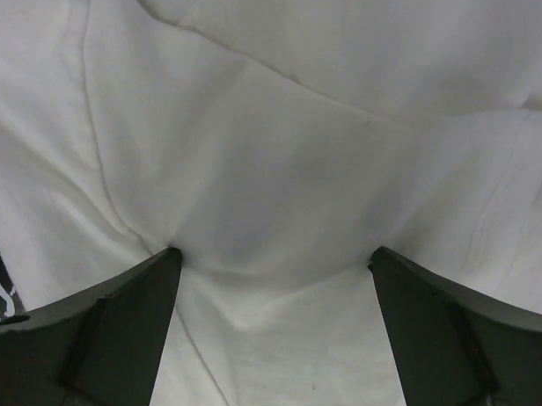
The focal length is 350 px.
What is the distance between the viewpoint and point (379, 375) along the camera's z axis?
0.17 meters

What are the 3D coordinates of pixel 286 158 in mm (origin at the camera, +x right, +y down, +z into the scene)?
(6, -17, 136)

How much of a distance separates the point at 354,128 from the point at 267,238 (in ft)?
0.19

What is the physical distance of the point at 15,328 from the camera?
0.217ft

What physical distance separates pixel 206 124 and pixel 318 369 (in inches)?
5.04

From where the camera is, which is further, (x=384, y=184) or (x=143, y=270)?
(x=384, y=184)

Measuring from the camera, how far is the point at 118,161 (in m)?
0.14

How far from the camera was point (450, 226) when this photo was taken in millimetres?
144

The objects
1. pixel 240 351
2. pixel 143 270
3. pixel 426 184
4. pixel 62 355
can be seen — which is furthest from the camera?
pixel 240 351

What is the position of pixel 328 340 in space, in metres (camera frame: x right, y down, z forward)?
(0.028, 0.066, 0.164)

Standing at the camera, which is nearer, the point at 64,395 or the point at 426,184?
the point at 64,395

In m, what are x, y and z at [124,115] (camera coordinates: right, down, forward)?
(-0.056, -0.033, 0.133)

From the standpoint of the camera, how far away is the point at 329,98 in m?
0.13

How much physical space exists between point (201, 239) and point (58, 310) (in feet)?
0.23

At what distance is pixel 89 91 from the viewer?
0.13 metres

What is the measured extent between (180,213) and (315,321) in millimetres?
80

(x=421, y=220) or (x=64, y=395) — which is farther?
(x=421, y=220)

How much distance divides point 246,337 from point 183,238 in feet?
0.19

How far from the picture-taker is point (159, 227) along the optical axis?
14.8 cm

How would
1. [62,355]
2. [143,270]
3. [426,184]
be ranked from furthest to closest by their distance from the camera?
[426,184] → [143,270] → [62,355]

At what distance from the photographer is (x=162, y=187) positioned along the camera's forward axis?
14.2 centimetres

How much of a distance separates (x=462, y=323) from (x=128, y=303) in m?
0.09

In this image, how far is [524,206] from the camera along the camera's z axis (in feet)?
0.46
